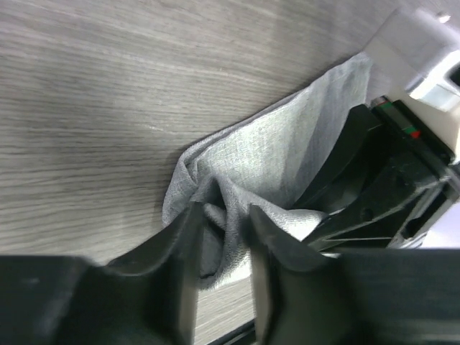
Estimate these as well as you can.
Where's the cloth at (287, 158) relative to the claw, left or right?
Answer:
Right.
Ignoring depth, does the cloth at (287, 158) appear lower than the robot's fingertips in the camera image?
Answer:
No.
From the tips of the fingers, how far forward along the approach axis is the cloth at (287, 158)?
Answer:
About 6.7 cm.
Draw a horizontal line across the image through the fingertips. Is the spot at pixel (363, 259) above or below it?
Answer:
Below.
